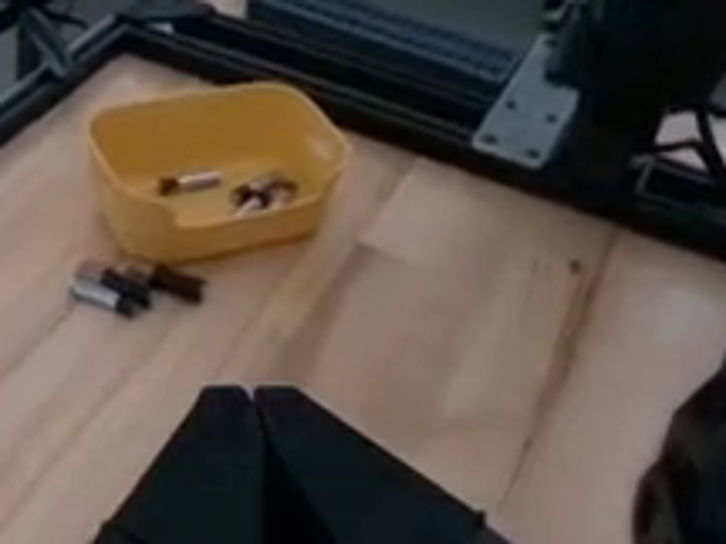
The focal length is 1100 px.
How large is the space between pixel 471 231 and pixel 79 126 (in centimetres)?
28.0

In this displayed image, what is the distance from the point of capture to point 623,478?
0.601 m

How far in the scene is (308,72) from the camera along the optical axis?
0.845 metres

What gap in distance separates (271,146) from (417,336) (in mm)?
173

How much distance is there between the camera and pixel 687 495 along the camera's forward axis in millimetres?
400

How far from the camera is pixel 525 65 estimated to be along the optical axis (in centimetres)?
87.4

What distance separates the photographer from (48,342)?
0.595 meters

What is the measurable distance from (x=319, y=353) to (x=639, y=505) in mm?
239

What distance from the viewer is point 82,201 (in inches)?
27.38

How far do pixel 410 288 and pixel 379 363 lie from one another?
71 millimetres

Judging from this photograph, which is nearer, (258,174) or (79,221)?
(79,221)

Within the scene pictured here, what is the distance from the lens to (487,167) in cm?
78.6

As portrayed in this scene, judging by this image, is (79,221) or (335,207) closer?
(79,221)

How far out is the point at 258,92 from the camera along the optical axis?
28.47 inches

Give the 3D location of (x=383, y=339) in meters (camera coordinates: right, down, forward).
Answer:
(0.009, 0.039, 0.648)

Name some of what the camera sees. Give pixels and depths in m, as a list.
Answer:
- yellow bin [214,174]: 0.727 m

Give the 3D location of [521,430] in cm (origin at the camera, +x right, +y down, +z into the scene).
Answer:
(8.1, 8.5, 61.5)

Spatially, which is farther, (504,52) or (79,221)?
(504,52)
